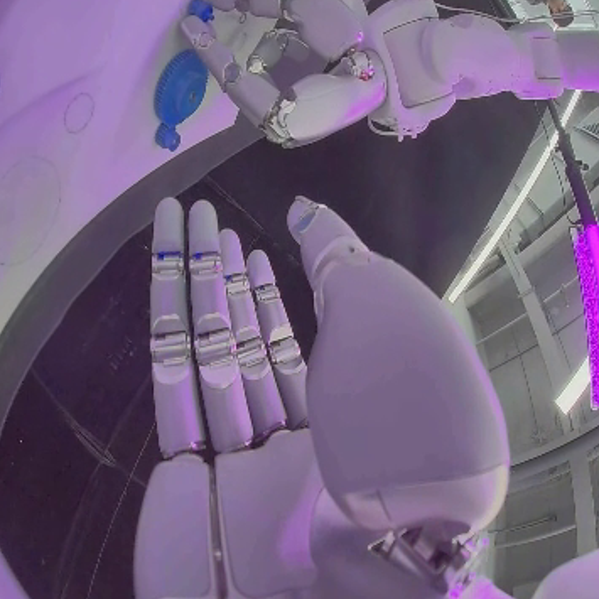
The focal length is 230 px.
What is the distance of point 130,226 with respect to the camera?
0.23 meters

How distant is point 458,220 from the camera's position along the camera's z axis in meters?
0.84

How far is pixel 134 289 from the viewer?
26.13 inches

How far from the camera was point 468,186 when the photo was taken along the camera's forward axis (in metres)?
0.74

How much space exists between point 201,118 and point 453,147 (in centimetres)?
88.3

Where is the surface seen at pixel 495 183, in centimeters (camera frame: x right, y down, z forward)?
(84.3, -41.2, 69.8)

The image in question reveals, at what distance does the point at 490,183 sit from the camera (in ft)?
2.32

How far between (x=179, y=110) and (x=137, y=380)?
65.8 cm

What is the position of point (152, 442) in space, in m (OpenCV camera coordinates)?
(-0.445, 0.337, 0.559)

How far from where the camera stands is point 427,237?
3.018 ft

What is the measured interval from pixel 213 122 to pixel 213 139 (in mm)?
35

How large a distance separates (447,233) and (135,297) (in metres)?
1.28

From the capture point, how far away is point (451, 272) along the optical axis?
1.01 metres

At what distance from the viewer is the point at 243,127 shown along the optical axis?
1.209ft

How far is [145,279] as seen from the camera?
0.70 meters

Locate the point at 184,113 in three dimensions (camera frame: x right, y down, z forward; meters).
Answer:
(-0.113, -0.137, 0.175)
